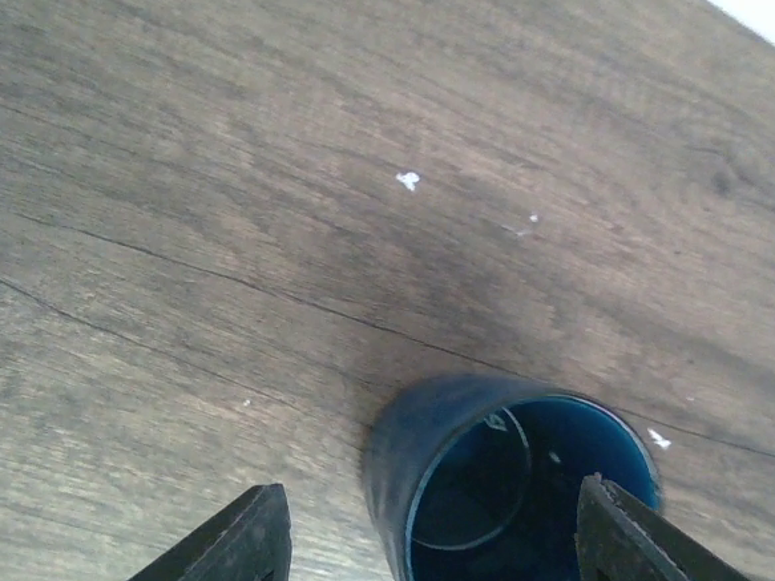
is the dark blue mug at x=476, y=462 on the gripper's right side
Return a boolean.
True
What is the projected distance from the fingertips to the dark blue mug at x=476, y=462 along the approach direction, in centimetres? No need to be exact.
Looks like 12 cm.
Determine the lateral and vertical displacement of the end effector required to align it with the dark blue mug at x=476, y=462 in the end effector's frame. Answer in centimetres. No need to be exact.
The gripper should go 2 cm right and 8 cm down.
